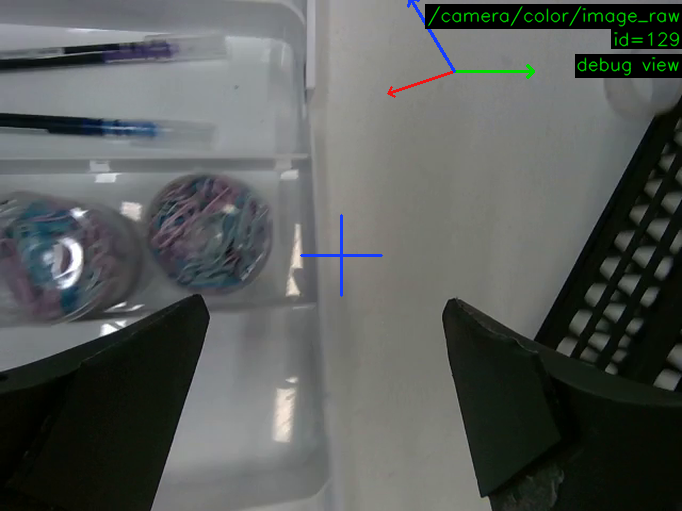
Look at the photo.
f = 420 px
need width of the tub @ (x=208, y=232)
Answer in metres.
approximately 0.058m

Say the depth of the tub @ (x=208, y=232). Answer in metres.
approximately 0.198m

